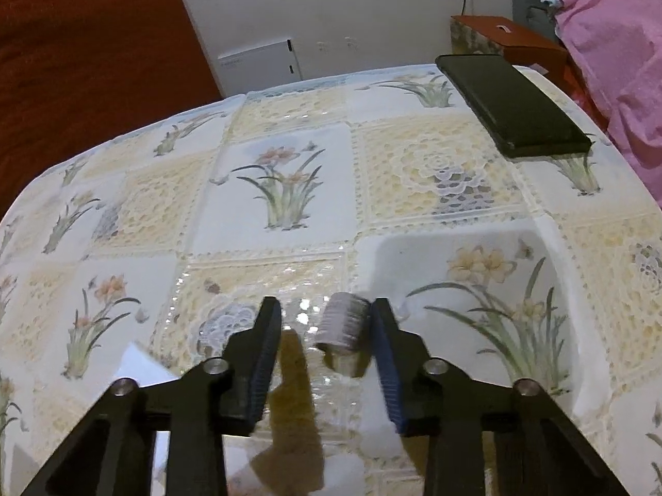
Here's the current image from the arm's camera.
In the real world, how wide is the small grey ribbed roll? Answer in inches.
0.6 inches.
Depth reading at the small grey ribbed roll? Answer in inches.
4.5 inches.
